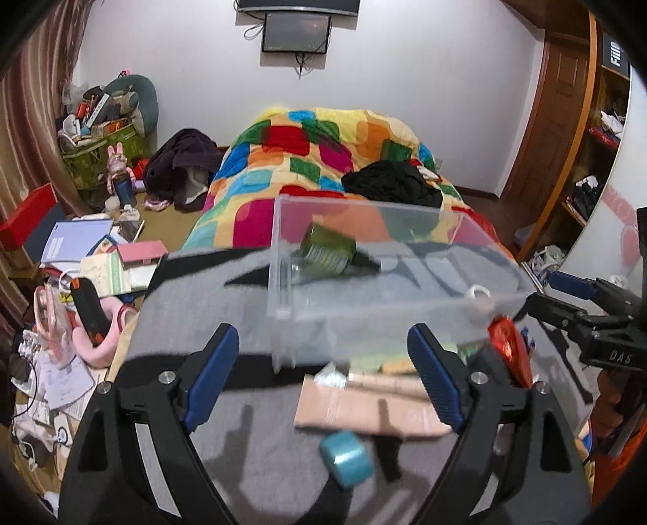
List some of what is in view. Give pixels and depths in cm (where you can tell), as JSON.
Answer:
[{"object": "green bottle", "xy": [328, 253], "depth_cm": 25.7}, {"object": "colourful patchwork quilt", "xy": [307, 162], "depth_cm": 72.7}, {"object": "beige flat pack", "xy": [364, 412], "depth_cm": 14.2}, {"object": "wooden wardrobe", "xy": [566, 121]}, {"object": "teal box", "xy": [347, 458], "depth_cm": 10.6}, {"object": "clear plastic bin", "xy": [283, 307]}]

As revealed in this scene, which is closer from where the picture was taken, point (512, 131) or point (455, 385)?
point (455, 385)

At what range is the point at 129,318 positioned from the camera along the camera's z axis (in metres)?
0.397

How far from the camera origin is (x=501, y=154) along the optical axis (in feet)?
5.850

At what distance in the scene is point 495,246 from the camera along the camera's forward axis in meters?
0.247

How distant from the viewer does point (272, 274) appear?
0.163 m

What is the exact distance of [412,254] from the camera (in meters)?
0.337

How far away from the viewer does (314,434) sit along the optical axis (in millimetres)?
146

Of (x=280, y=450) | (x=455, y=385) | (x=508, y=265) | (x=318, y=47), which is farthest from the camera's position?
(x=318, y=47)

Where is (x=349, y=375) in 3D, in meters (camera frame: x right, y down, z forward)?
(0.018, 0.082, 0.164)

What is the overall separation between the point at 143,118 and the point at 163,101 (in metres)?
0.211

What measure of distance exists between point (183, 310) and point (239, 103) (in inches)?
64.54

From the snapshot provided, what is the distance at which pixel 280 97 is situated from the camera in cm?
137.4

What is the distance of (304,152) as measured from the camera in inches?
29.22

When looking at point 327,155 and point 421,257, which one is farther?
point 327,155

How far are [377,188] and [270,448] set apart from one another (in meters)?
0.653

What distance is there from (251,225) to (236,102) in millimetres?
1412

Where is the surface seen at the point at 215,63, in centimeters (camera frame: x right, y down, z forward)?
(-70.1, -127.2, 110.7)
